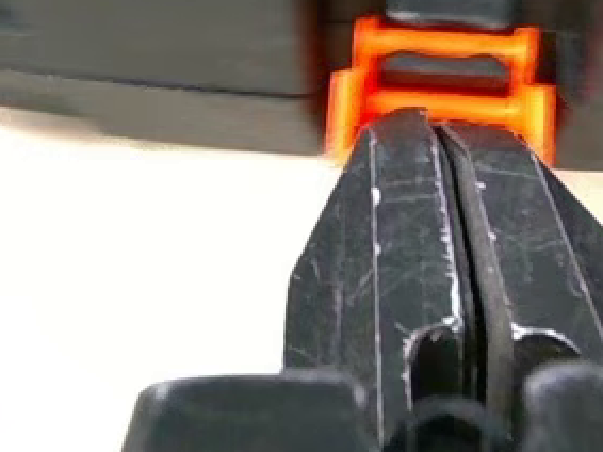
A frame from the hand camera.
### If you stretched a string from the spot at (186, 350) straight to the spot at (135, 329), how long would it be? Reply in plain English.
The vector from the spot at (186, 350) to the spot at (135, 329) has a length of 0.009 metres.

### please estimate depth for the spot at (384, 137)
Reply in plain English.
In this image, the depth of the spot at (384, 137) is roughly 0.094 metres.

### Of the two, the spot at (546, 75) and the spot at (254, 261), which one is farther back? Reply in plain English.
In terms of distance to the camera, between the spot at (546, 75) and the spot at (254, 261) the larger belongs to the spot at (254, 261).

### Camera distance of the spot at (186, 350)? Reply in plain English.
The image puts the spot at (186, 350) at a depth of 0.135 metres.

